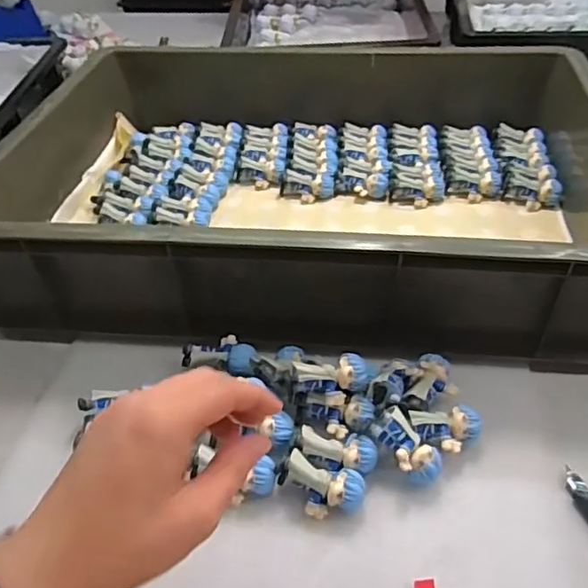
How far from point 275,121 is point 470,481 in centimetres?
55.3

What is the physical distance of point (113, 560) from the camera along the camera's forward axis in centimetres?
20.8

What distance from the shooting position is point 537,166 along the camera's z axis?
26.01 inches

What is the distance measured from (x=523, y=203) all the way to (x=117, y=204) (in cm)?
45.8

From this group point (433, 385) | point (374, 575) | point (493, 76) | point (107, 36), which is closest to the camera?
point (374, 575)

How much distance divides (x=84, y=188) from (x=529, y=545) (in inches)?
22.80

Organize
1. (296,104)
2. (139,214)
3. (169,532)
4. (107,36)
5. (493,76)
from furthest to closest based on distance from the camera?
1. (107,36)
2. (296,104)
3. (493,76)
4. (139,214)
5. (169,532)

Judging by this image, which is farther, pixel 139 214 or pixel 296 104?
pixel 296 104

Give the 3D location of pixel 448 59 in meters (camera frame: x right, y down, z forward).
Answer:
(0.191, -0.288, 0.709)

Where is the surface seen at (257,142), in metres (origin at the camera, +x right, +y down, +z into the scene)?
(-0.046, -0.193, 0.738)

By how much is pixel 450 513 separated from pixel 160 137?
23.00 inches

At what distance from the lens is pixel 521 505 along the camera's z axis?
38.8 centimetres

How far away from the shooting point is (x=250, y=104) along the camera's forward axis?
790mm

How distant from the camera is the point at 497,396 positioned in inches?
17.62

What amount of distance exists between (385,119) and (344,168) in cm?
12.6

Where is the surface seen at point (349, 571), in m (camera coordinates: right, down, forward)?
(0.036, 0.180, 0.362)

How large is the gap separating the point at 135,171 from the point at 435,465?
1.627ft

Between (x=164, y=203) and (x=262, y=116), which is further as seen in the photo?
(x=262, y=116)

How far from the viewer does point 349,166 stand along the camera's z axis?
0.685 metres

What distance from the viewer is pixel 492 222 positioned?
2.057 feet

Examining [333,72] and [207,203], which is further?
[333,72]

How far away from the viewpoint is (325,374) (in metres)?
0.421

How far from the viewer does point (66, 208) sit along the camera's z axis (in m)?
0.644
